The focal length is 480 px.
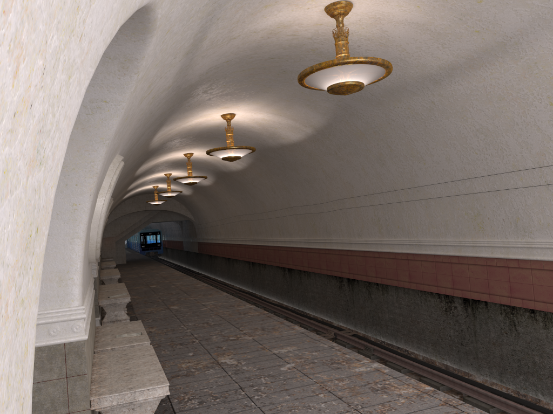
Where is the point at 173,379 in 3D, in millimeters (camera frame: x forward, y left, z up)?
(5658, 1222, -2039)

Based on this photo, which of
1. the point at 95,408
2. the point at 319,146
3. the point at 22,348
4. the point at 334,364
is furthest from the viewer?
the point at 319,146

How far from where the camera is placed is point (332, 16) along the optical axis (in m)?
5.16

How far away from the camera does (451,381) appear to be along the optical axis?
23.7 ft

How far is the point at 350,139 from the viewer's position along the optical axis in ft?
30.1

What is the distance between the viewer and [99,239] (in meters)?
4.88

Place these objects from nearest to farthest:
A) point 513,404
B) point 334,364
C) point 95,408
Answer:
point 95,408 → point 334,364 → point 513,404

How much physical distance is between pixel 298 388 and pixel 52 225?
2.96m

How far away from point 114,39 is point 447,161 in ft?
19.5

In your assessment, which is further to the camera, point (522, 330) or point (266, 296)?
point (266, 296)

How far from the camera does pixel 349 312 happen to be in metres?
11.7

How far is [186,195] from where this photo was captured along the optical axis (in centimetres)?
2473

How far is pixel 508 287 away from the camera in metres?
6.88

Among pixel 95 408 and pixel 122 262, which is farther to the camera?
pixel 122 262

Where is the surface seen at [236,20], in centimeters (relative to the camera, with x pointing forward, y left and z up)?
(454, 38, 177)

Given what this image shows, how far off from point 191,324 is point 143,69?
21.2ft

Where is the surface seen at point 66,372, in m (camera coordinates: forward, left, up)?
(3.60, 1.58, -1.25)

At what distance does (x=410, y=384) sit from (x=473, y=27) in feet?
12.6

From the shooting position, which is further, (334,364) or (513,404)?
(513,404)

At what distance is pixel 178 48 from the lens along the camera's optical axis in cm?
392

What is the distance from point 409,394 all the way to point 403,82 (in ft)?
13.8

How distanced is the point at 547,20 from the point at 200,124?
6.93 meters

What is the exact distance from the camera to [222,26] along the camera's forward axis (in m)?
4.46
